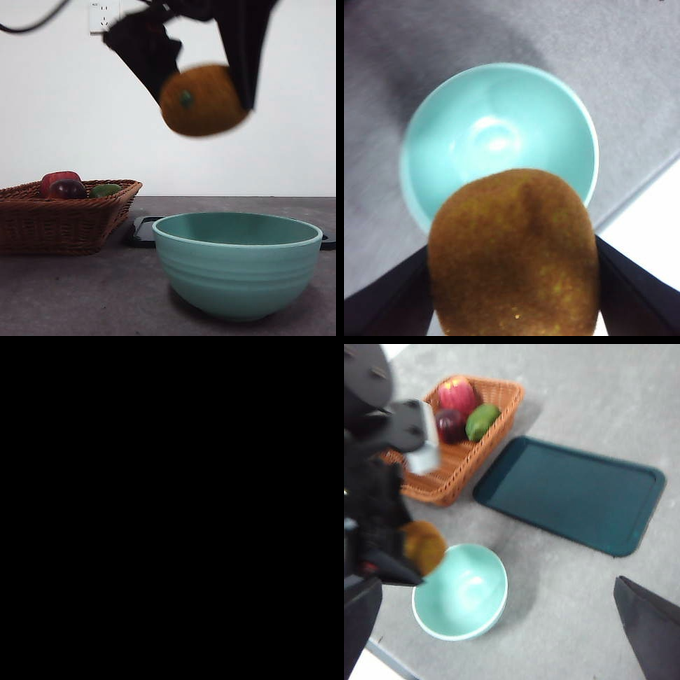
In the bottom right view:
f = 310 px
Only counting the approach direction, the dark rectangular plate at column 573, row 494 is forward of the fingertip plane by 35.7 cm.
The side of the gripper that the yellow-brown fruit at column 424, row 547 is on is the left.
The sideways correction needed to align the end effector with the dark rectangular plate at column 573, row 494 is 11.5 cm right.
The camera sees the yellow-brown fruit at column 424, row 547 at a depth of 30.2 cm.
